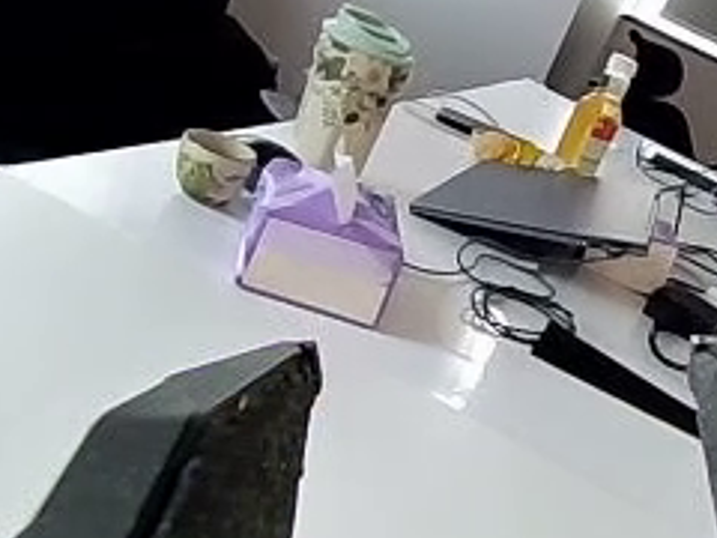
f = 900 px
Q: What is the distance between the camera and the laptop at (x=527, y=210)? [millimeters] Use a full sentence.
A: Measured from the camera, the laptop at (x=527, y=210) is 898 mm away.
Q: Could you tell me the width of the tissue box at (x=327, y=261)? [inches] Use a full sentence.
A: The tissue box at (x=327, y=261) is roughly 3.9 in across.
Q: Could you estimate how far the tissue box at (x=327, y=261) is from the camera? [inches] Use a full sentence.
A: In this image, the depth of the tissue box at (x=327, y=261) is roughly 22.9 in.
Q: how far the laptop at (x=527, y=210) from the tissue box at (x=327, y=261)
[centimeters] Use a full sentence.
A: The Euclidean distance from the laptop at (x=527, y=210) to the tissue box at (x=327, y=261) measures 35.4 cm.
